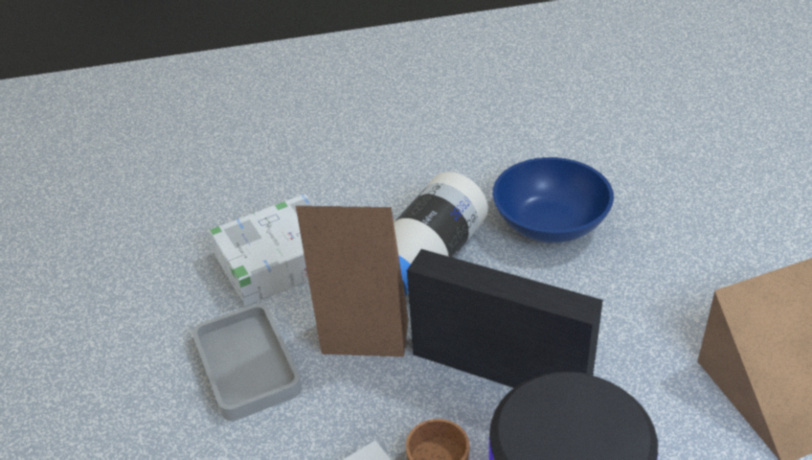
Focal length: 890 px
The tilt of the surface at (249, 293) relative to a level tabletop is 90 deg.
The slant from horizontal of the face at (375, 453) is 0 deg.
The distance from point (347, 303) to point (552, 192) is 213mm.
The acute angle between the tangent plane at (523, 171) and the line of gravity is 22 deg.
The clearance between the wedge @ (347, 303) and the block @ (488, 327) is 5mm.
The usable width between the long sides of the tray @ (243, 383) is 46mm.
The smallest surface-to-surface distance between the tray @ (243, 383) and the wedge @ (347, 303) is 20mm.
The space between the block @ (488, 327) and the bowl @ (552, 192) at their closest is 92mm.
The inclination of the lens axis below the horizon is 41 deg.
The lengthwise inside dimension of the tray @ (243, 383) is 73mm.
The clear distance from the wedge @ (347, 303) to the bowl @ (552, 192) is 101mm.
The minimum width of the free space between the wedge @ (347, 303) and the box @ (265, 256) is 40mm.
